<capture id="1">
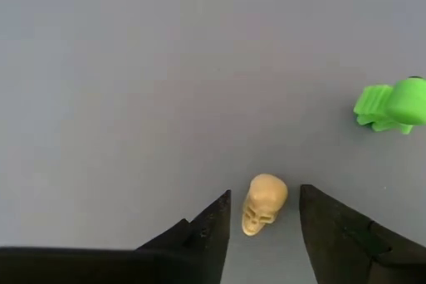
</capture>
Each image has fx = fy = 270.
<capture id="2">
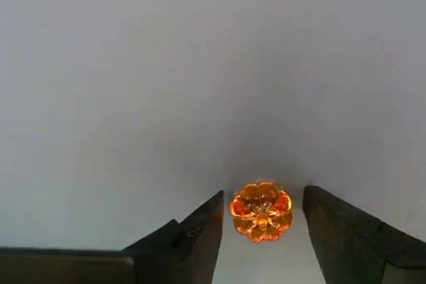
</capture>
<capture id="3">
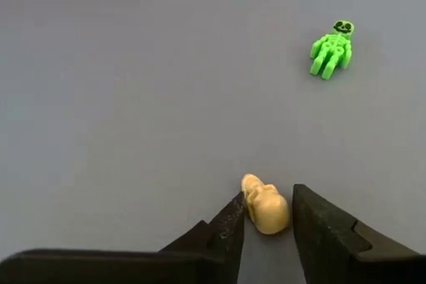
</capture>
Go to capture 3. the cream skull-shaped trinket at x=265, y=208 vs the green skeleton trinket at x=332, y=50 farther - the green skeleton trinket
